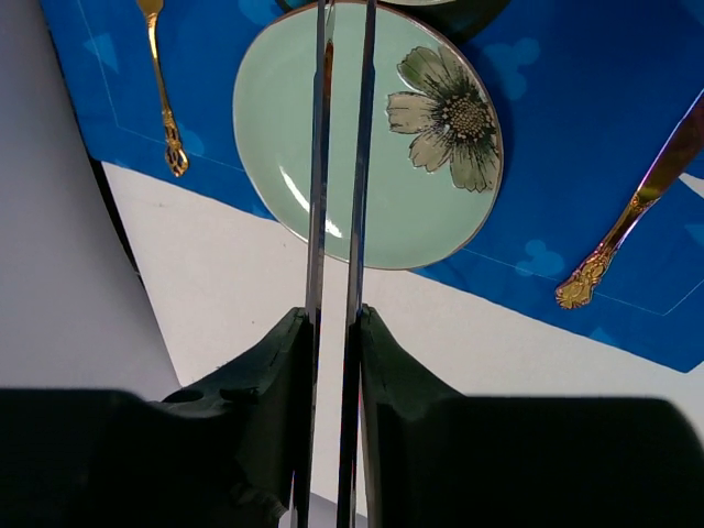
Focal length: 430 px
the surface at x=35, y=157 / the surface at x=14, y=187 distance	34 millimeters.
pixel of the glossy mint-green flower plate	x=281, y=110
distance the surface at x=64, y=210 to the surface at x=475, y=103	437 millimeters.
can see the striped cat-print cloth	No.
